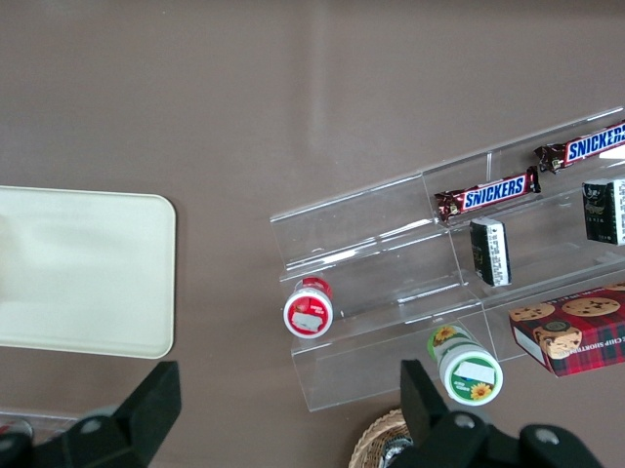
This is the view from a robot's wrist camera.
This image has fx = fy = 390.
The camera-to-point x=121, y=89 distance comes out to 23.0 inches.
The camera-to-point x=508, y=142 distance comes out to 21.7 inches.
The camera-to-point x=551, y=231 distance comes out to 22.0 inches.
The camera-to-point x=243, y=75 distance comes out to 22.3 inches.
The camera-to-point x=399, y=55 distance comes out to 21.7 inches.
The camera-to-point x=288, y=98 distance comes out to 22.3 inches.
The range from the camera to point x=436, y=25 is 21.4 inches.
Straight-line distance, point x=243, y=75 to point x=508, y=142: 15.4 inches.
